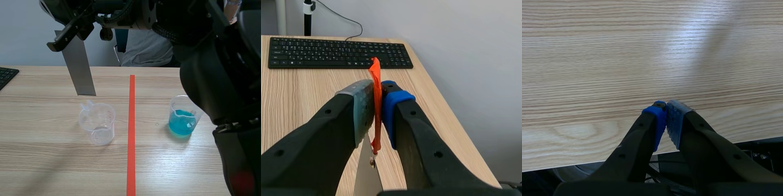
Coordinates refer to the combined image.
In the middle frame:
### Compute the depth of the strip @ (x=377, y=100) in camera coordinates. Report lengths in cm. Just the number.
12.0

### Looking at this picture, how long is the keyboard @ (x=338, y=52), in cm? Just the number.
40.6

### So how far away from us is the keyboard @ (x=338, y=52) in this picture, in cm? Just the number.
60.9

